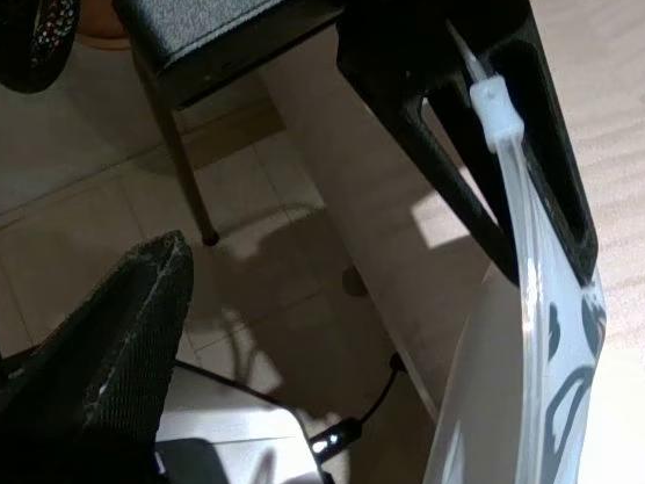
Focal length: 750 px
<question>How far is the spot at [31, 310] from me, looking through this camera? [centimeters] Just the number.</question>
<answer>111.5</answer>
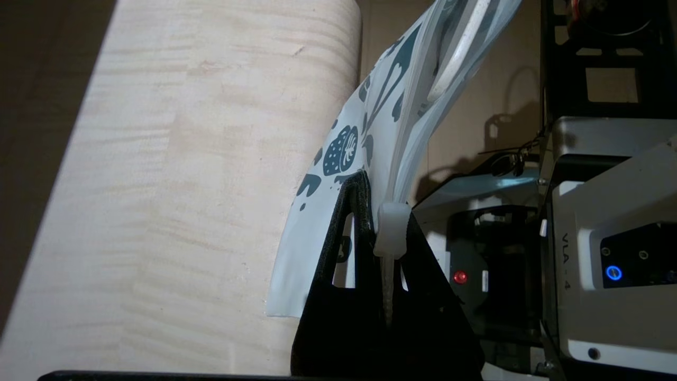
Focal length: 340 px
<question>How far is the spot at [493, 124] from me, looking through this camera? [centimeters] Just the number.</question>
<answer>104.8</answer>
